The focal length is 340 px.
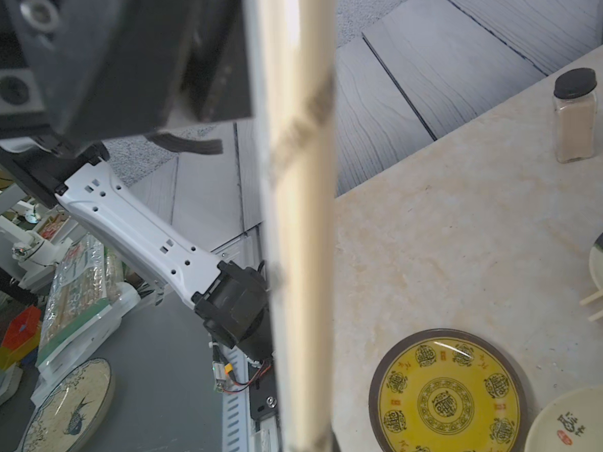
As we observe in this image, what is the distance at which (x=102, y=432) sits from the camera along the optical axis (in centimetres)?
54.0

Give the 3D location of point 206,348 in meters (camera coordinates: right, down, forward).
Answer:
(-0.155, 0.188, 0.559)

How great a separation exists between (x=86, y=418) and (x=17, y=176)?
433mm

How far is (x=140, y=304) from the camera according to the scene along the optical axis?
0.74 metres

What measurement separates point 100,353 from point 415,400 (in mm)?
625

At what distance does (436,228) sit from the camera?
503 millimetres

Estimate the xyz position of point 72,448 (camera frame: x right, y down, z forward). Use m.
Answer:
(-0.349, 0.317, 0.520)

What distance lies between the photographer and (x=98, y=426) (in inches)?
21.62

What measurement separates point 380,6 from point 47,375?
0.87 meters

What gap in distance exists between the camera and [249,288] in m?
0.42

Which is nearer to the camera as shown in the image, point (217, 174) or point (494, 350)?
point (494, 350)

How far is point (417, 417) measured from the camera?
0.34 meters

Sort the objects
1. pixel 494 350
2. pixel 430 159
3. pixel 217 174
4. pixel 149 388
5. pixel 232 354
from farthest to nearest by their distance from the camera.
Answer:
pixel 217 174
pixel 430 159
pixel 149 388
pixel 232 354
pixel 494 350

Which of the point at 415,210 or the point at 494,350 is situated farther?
the point at 415,210

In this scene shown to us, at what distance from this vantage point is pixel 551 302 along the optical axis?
0.36m

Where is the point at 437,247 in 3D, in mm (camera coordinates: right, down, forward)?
(193, 29, 479)

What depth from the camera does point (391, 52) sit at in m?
0.60

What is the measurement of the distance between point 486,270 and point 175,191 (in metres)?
0.55

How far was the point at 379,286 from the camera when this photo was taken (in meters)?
0.48

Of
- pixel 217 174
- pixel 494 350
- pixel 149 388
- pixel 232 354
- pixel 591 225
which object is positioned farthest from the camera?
pixel 217 174

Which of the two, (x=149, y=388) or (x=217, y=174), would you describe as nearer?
(x=149, y=388)

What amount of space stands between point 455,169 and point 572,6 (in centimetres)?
34.8

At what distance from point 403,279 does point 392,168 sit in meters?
0.25
